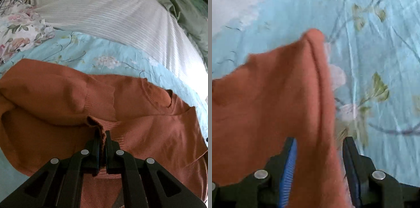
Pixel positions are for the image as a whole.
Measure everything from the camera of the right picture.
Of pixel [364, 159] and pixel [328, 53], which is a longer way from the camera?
Pixel [328, 53]
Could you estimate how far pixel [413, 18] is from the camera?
15.2cm
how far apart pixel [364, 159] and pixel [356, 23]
16.9cm
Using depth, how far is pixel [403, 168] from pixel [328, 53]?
15.3cm
